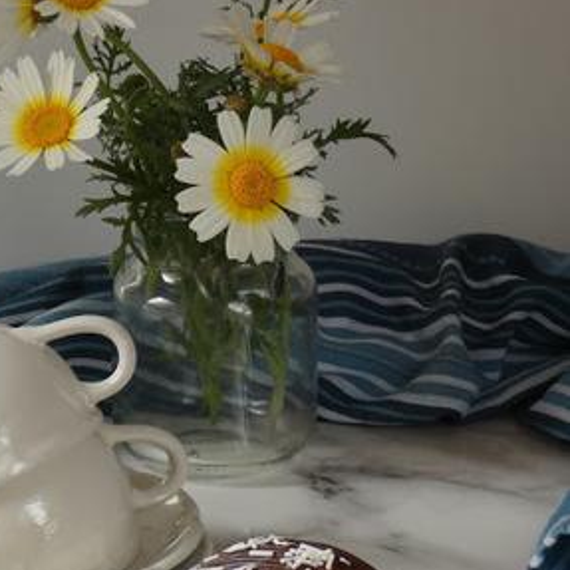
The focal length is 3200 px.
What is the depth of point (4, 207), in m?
1.446
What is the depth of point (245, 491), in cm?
129.5
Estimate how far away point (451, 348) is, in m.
1.394
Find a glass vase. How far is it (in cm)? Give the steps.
Pixel: (221, 358)
Opposite edges: (183, 263), (265, 465)
Size in pixels = sqrt((265 - 183)^2 + (465 - 263)^2) = 218 px
Real size: about 8.7 cm
Depth = focal length * real size / size in pixels = 3200 * 8.7 / 218 = 127.7 cm
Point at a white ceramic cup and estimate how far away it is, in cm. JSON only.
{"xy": [34, 523], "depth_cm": 111.1}
